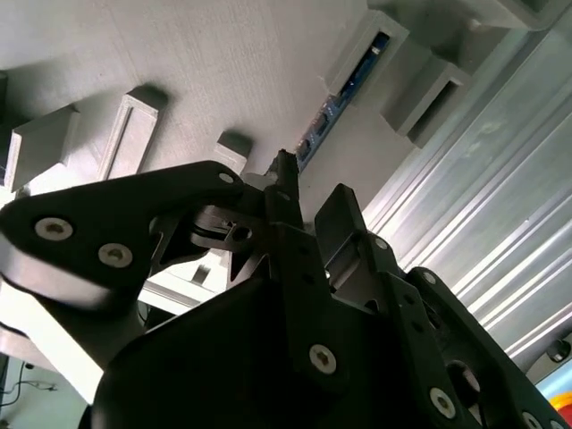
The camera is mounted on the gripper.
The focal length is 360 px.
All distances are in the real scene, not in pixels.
> Checking: how far is pixel x=339, y=364 from pixel x=112, y=276?
The straight-line distance between pixel x=339, y=364 and pixel x=112, y=276 is 1.8 inches.
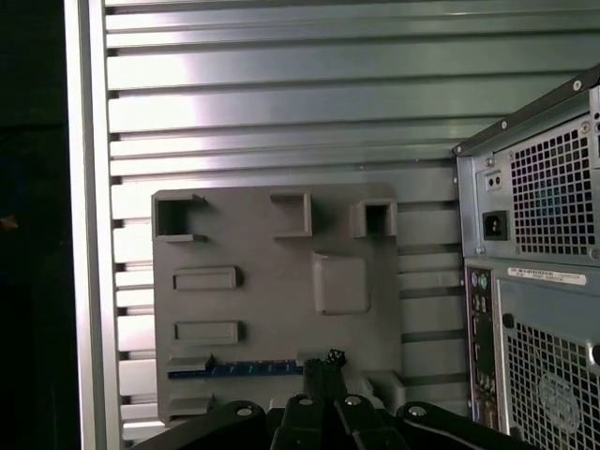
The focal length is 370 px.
> Checking: how far is pixel x=60, y=262 from pixel x=131, y=418?
The straight-line distance between pixel x=60, y=262 and pixel x=131, y=418 is 38.3 inches.
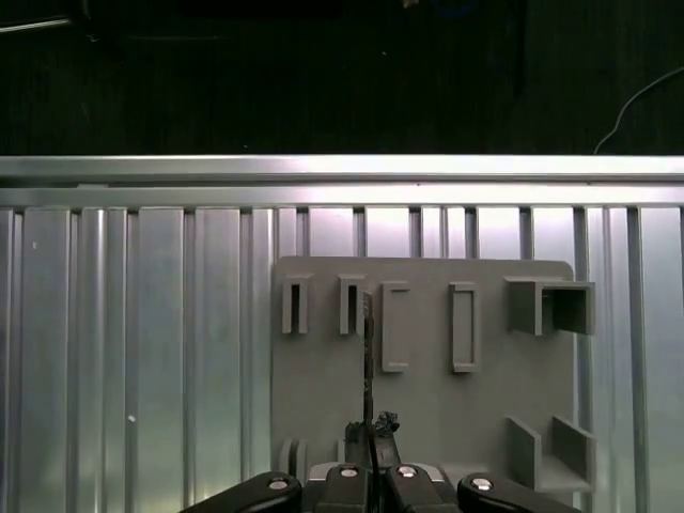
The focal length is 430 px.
> Checking: how far is pixel x=664, y=371 from pixel x=360, y=92?
The straight-line distance between pixel x=664, y=371 and pixel x=360, y=92 is 38.4 inches.
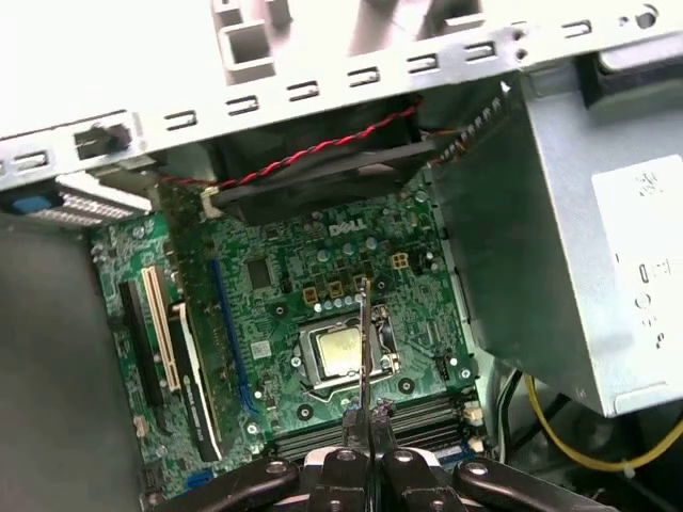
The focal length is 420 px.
> Checking: how far is pixel x=580, y=421 from pixel x=250, y=101?
The straight-line distance between pixel x=580, y=421 and pixel x=250, y=101 is 12.9 inches.
